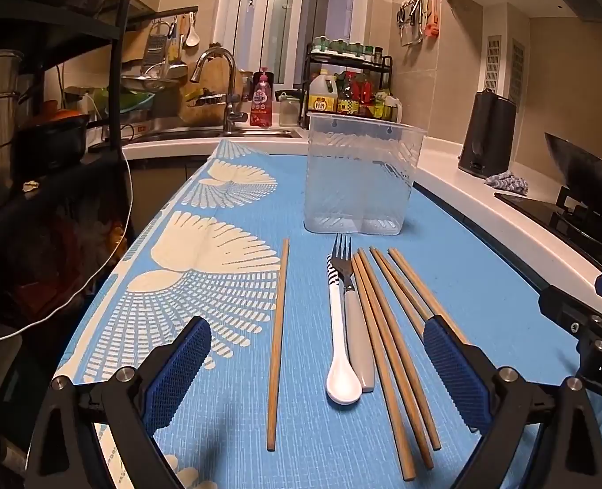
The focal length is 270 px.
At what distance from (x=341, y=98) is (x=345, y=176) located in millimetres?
927

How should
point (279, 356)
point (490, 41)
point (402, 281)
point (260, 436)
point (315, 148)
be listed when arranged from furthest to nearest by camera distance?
1. point (490, 41)
2. point (315, 148)
3. point (402, 281)
4. point (279, 356)
5. point (260, 436)

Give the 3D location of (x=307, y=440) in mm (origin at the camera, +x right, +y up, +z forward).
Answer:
(2, -116, 131)

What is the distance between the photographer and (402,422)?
136mm

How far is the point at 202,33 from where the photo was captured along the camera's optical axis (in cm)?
95.9

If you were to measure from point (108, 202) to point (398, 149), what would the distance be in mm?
843

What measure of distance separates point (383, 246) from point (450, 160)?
698 millimetres

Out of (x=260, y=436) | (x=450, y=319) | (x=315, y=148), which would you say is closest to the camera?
(x=260, y=436)

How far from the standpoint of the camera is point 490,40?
0.63m

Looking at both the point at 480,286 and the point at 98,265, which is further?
the point at 98,265

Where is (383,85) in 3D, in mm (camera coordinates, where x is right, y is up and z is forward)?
(398, 790, 1135)

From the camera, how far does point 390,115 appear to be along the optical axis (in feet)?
3.33

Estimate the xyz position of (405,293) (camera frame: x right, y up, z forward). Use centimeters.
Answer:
(10.4, -4.9, 25.4)

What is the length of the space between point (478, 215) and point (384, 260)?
0.789 feet

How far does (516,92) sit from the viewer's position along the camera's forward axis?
66.0 centimetres

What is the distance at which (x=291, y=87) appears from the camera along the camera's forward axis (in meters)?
1.24

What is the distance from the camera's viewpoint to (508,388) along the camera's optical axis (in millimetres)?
52

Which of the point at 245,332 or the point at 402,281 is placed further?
the point at 402,281

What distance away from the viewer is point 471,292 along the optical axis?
26.2 cm

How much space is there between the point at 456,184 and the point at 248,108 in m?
1.02

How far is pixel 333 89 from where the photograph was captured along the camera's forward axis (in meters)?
1.05

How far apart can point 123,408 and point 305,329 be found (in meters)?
0.17

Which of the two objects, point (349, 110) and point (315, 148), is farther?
point (349, 110)
